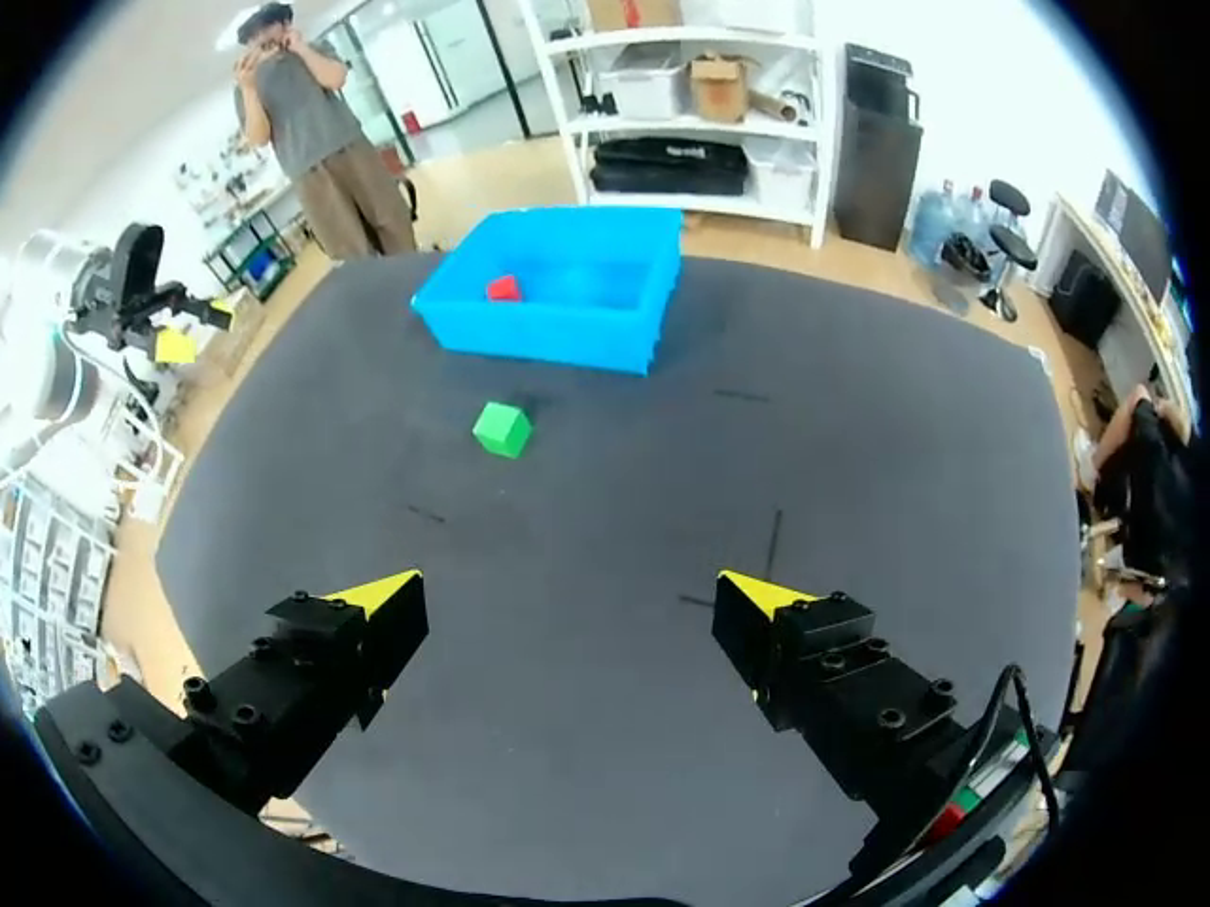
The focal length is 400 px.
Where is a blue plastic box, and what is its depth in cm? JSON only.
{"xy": [594, 269], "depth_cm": 41.2}
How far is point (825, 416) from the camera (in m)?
0.27
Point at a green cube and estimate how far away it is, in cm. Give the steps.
Location: (501, 429)
Edges: (480, 418), (526, 441)
Size in pixels = sqrt((526 - 480)**2 + (441 - 418)**2) = 51 px
True size ~ 4.0 cm
Depth = focal length * true size / size in pixels = 400 * 4.0 / 51 = 31.4 cm
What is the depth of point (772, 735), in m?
0.17
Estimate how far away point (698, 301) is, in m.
0.36
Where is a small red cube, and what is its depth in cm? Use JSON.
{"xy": [501, 291], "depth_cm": 37.8}
